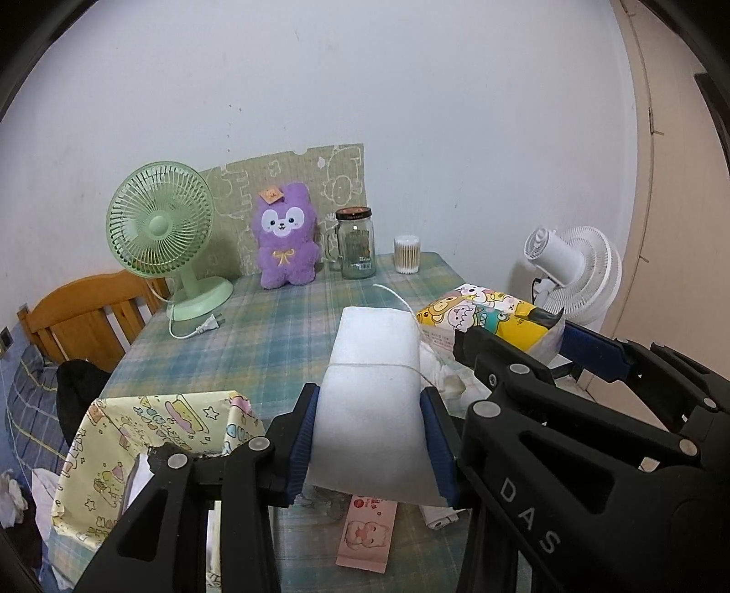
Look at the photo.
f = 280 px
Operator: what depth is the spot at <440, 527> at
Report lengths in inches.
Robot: Approximately 7.2 inches.
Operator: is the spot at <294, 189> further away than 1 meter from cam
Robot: No.
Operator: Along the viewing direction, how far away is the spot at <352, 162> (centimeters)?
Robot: Somewhere near 55.7 centimeters.
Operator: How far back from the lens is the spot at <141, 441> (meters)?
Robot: It's about 0.209 meters away.
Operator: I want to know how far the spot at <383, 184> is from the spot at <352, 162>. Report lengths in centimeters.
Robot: About 8.8 centimeters.
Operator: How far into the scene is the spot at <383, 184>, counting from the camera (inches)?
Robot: Looks like 23.4 inches.
